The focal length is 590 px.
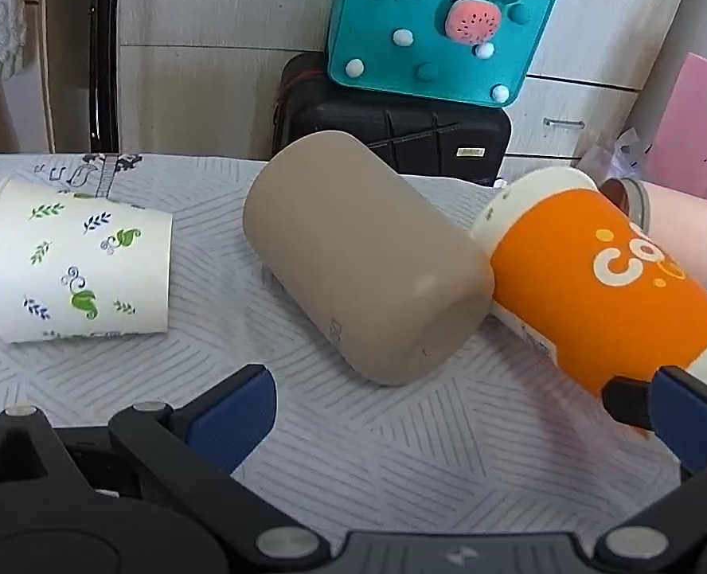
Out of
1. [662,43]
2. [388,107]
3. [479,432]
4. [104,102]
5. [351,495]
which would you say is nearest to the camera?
[351,495]

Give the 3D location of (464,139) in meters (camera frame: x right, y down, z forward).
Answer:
(0.161, -0.217, 0.848)

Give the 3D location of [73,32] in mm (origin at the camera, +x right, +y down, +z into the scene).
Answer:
(-580, -481, 1015)

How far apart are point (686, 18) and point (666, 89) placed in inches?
6.32

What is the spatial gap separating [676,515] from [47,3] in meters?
1.16

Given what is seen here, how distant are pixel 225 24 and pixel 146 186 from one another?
25.38 inches

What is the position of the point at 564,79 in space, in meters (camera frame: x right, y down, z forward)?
(0.406, -0.407, 1.062)

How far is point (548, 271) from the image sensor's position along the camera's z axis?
23.3 cm

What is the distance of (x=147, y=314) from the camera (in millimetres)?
234

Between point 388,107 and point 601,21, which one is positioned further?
point 601,21

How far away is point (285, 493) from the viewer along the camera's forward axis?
0.22 metres

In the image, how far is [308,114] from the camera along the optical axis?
788 mm

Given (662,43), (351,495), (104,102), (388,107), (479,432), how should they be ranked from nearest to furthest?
1. (351,495)
2. (479,432)
3. (388,107)
4. (104,102)
5. (662,43)

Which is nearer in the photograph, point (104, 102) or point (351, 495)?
point (351, 495)

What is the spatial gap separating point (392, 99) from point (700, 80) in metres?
0.54

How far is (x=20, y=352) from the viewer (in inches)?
9.36

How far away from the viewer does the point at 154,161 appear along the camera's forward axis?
1.136 ft

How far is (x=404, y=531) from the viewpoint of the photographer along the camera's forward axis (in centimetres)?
21.7

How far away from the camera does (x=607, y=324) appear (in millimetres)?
212

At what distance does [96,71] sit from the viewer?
922 millimetres

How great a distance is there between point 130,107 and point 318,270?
825mm

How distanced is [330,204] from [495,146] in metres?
0.69

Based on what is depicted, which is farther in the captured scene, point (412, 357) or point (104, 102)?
point (104, 102)
